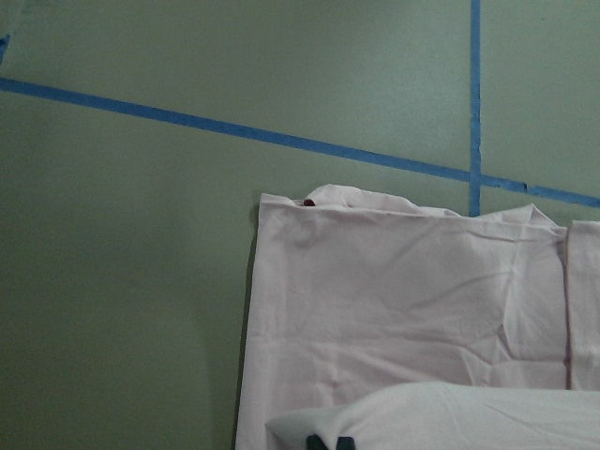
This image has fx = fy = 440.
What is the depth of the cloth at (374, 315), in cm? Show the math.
Physical size: about 26.0 cm
Edge pixels: (249, 317), (566, 313)
Size in the image = sqrt((566 - 249)^2 + (317 - 313)^2) = 317 px
Distance from the camera = focal length * physical size / size in the image = 440 * 26.0 / 317 = 36.1 cm
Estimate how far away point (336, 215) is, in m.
0.35
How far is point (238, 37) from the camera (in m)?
0.38
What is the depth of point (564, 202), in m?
0.39
